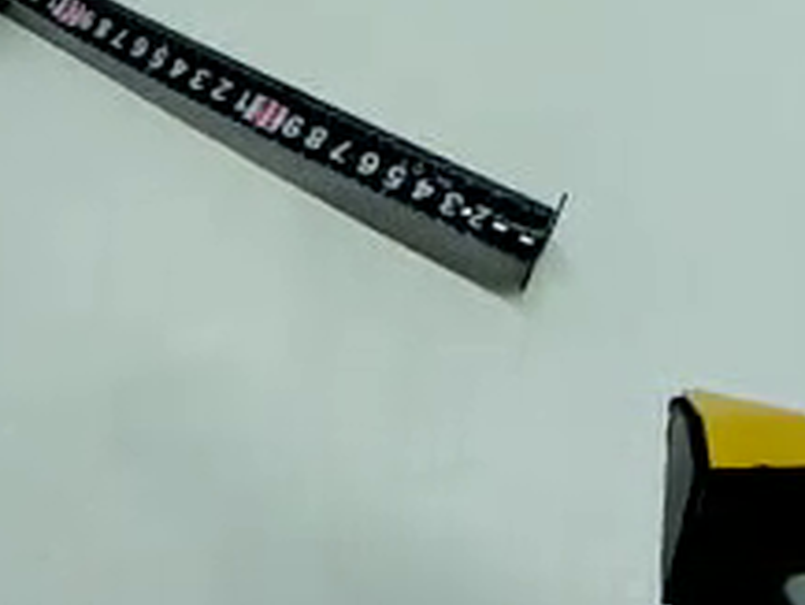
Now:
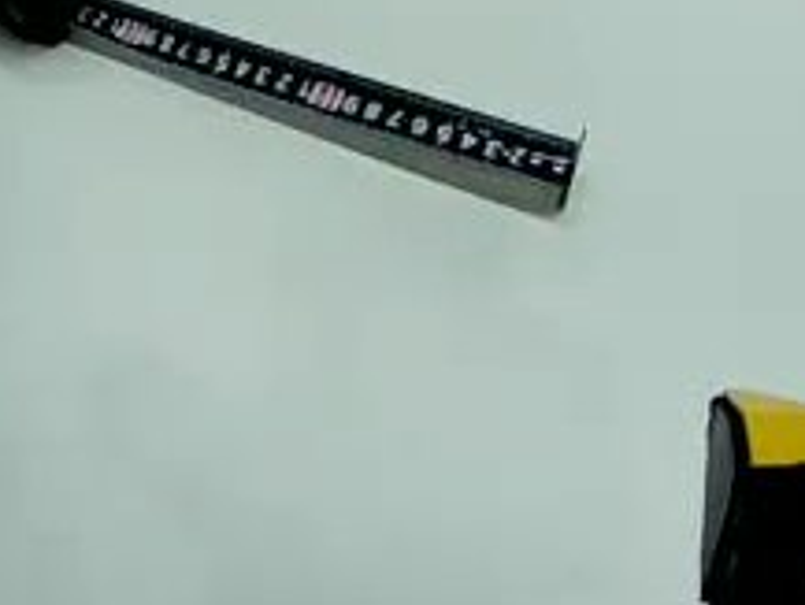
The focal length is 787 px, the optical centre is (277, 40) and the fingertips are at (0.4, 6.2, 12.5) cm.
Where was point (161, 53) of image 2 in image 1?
[95, 39]
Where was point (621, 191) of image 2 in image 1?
[600, 269]
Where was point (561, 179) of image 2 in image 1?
[528, 254]
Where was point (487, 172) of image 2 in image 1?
[442, 233]
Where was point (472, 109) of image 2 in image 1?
[431, 151]
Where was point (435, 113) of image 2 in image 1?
[388, 149]
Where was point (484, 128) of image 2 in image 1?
[443, 176]
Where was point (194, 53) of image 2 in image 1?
[130, 44]
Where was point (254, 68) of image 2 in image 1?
[190, 69]
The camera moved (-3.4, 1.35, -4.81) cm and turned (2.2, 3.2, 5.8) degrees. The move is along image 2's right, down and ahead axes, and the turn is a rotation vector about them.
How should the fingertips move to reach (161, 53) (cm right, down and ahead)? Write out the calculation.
Match in image 1: (95, 39)
Lens distortion: small
Without the rotation = (95, 39) rotated by (-2.2, -3.2, -5.8) degrees = (50, 90)
Shift in x = 50 - 161 = -111 px
Pixels from centre = 50 - 277 = -227 px
Depth = (focal length * move right - pixels from centre * move ahead) / shift = (787 * (-3.4) - (-227) * (-4.81)) / (-111) = (-2675.8 - 1091.87) / (-111) = -3767.67 / (-111) = 33.9 cm
Right of the camera = (x - centre x) * depth / focal length = (161 - 277) * 33.9 / 787 = -5.0 cm
Down from the camera = (y - centre y) * depth / focal length = (53 - 40) * 33.9 / 787 = 0.6 cm
From the fingertips = (right, down, depth) - fingertips = (-5.0, 0.6, 33.9) - (0.4, 6.2, 12.5) = (-5.4, -5.6, 21.4) cm
Would the fingertips close on that exact spot? no
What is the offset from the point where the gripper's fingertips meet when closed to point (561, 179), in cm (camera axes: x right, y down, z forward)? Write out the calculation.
Match in image 1: (528, 254)
Lens distortion: significant, but it mostly cancels in the depth
Without the rotation = (528, 254) rotated by (-2.2, -3.2, -5.8) degrees = (504, 259)
Shift in y = 259 - 179 = 80 px
Pixels from centre = 259 - 40 = 219 px
Depth = (focal length * move down - pixels from centre * move ahead) / shift = (787 * 1.35 - 219 * (-4.81)) / 80 = (1062.45 - (-1053.39)) / 80 = 2115.84 / 80 = 26.4 cm
Right of the camera: about 10.1 cm
Down from the camera: about 5.0 cm
From the fingertips = (right, down, depth) - fingertips = (10.1, 5.0, 26.4) - (0.4, 6.2, 12.5) = (9.7, -1.2, 13.9) cm
Would the fingertips close on that exact spot? no
